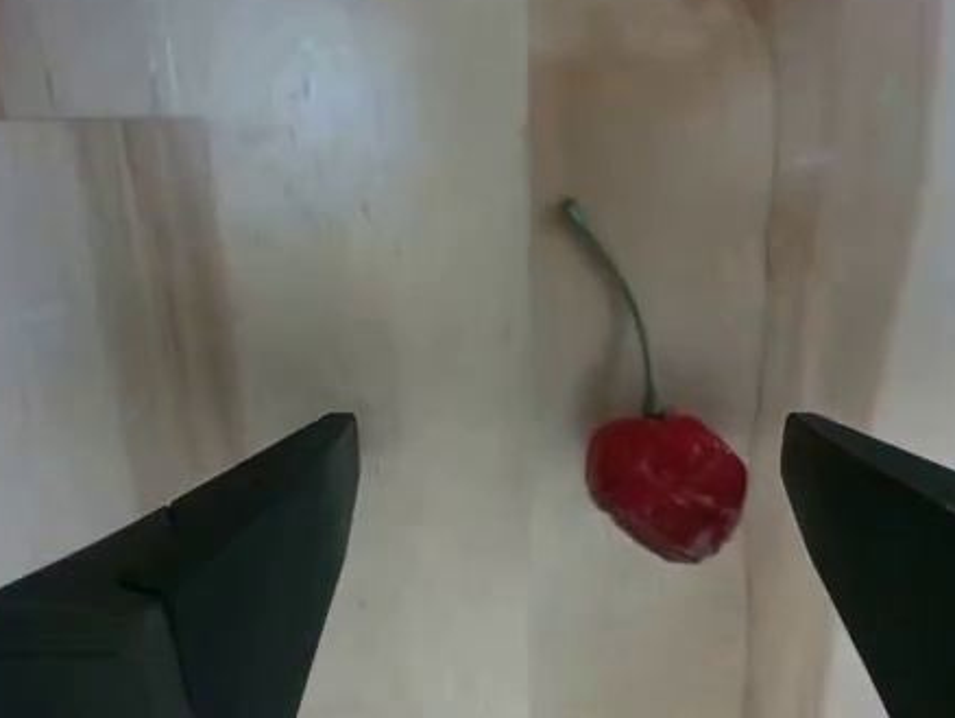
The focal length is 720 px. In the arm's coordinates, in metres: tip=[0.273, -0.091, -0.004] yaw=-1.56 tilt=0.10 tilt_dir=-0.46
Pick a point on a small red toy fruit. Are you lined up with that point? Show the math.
Small red toy fruit: pixel (666, 470)
Spot straight below the gripper: (594, 445)
Offset right in the picture ≈ 0.008 m
Offset up in the picture ≈ 0.002 m
Picture right, in the arm's axes = (cos(yaw), sin(yaw)) = (cos(-1.56), sin(-1.56)) = (0.011, -1.000)
Picture up, in the arm's axes = (-sin(yaw), cos(yaw)) = (1.000, 0.011)
Move = offset right × picture right + offset up × picture up = 0.008 × (0.011, -1.000) + 0.002 × (1.000, 0.011) = (0.002, -0.008) m
New position = tip + move = (0.273, -0.091) + (0.002, -0.008) = (0.275, -0.099) m
Distance to move = √(0.002² + (-0.008)²) = 0.008 m
Lined up (within 0.02 m)? 0.008 < 0.02, so yes
